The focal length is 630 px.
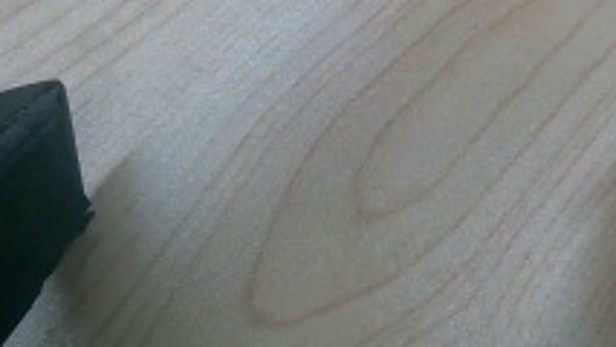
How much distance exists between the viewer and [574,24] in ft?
0.343

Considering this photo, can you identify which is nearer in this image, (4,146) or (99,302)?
(4,146)

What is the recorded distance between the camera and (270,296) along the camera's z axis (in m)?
0.094

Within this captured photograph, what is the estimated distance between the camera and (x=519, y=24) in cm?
10.5

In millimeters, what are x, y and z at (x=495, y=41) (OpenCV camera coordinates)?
(32, -22, 104)

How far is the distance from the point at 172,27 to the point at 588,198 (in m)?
0.074

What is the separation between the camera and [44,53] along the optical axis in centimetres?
10.7

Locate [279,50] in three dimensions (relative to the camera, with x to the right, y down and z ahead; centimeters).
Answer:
(-0.5, -2.1, 10.6)

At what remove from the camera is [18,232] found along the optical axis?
74 millimetres

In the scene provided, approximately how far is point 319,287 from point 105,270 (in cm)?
3.2

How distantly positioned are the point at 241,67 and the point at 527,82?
0.157ft

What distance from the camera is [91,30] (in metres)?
0.108

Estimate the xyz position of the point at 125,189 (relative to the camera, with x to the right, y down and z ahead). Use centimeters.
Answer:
(-2.8, 0.2, 10.0)

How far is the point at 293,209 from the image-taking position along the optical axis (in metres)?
0.097

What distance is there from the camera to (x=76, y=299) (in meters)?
0.095

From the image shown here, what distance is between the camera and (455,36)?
0.344ft

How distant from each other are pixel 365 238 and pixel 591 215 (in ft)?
0.114

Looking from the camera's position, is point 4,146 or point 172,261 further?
point 172,261

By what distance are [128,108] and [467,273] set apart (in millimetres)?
59

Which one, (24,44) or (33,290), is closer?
(33,290)
